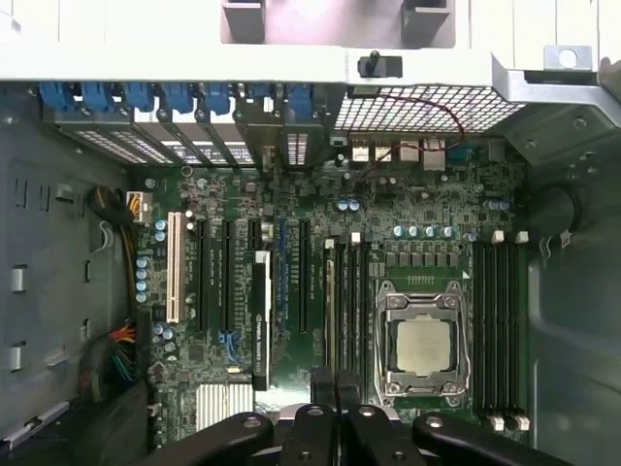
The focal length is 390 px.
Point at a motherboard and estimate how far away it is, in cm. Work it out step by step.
Location: (380, 271)
Edge pixels: (138, 304), (525, 289)
Size in pixels = √((525 − 138)² + (304 − 289)²) = 387 px
Real size ≈ 31.7 cm
Depth = focal length × real size / size in pixels = 390 × 31.7 / 387 = 31.9 cm
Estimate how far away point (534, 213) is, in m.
0.31
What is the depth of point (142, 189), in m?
0.31
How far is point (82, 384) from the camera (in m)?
0.24
